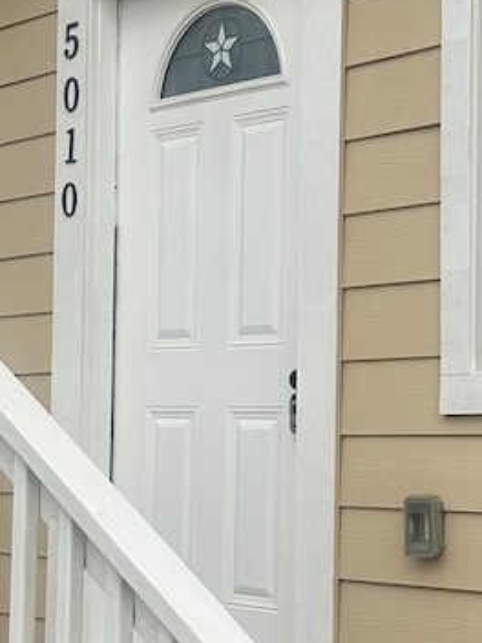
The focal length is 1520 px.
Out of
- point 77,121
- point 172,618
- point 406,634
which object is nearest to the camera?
point 172,618

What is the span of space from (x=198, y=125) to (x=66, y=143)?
0.44 meters

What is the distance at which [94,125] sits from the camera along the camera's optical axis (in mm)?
4177

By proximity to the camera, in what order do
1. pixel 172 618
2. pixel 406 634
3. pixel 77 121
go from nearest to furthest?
pixel 172 618 < pixel 406 634 < pixel 77 121

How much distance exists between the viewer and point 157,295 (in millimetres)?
4075

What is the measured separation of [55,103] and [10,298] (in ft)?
1.89

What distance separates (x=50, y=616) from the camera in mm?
3941

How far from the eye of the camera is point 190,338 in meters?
3.96

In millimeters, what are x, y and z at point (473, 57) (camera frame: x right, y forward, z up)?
(483, 3163, 546)

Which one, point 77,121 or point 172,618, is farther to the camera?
point 77,121

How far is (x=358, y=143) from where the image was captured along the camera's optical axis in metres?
3.41

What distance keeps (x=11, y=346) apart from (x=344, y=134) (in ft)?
4.57

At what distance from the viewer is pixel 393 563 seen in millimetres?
3223

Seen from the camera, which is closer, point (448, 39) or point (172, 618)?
point (172, 618)

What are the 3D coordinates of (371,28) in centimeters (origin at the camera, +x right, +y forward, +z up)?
(29, 341, 65)

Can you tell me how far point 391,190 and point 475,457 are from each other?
629 mm

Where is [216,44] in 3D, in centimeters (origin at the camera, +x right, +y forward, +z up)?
(-6, 396, 71)

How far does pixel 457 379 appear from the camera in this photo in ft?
10.2

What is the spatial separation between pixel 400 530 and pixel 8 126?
1.90 metres

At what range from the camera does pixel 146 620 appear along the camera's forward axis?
2.21 m

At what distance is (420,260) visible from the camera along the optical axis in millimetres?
3243

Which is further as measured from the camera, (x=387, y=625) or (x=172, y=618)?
(x=387, y=625)

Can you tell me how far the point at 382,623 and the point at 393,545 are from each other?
0.17 meters
